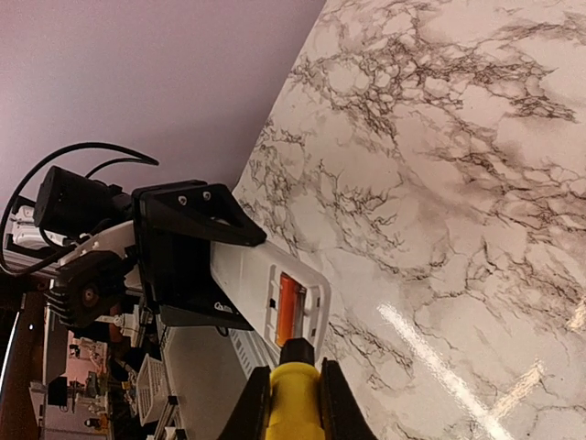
For this image, determine the depth of the point at (449,322). Answer: 24.3 cm
distance camera the point at (283,401) Answer: 7.8 cm
Which is closer to where the photo was taken from, the point at (235,105) or the point at (440,127)? Answer: the point at (440,127)
In this picture, how far from the camera is the point at (100,391)? Answer: 254.3 cm
Could you check which is nearer to the camera, the point at (531,80) or the point at (364,197)? Answer: the point at (531,80)
I need the actual distance from the point at (449,322) to the point at (235,105), not the on-screen one. Answer: 61.5 cm
